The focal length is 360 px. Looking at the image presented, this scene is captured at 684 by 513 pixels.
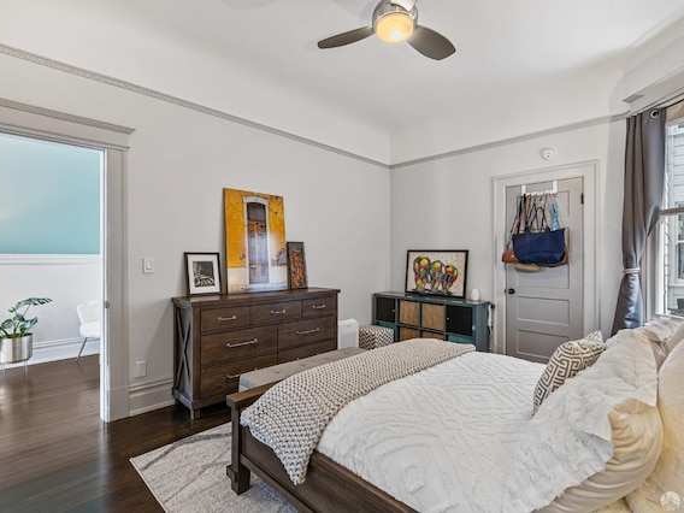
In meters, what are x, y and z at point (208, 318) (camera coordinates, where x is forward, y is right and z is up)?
(2.89, -1.05, -0.49)

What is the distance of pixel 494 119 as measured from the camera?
414 centimetres

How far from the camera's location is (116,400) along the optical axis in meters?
2.85

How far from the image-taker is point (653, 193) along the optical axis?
2.92 meters

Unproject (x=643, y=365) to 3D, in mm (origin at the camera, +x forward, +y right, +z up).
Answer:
(1086, 947, -342)

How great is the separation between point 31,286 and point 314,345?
3647 millimetres

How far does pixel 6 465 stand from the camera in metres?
2.25

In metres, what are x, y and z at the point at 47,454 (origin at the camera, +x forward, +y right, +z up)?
(2.37, -1.87, -1.26)

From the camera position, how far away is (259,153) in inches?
148

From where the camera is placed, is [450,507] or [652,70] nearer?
[450,507]

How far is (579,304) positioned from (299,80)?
3645mm

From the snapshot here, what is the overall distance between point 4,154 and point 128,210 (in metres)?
2.81

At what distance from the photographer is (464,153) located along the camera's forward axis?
441cm

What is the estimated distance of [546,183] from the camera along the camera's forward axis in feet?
12.4

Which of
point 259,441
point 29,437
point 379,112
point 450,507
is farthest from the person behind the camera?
point 379,112

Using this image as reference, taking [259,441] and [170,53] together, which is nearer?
[259,441]

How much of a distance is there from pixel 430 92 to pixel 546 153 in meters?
1.41

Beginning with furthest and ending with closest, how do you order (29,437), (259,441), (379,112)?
1. (379,112)
2. (29,437)
3. (259,441)

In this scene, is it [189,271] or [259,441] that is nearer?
[259,441]

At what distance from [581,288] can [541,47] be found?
7.51 ft

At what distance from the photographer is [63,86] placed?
2.66m

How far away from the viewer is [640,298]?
3037 mm

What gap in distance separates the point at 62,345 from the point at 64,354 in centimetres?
12
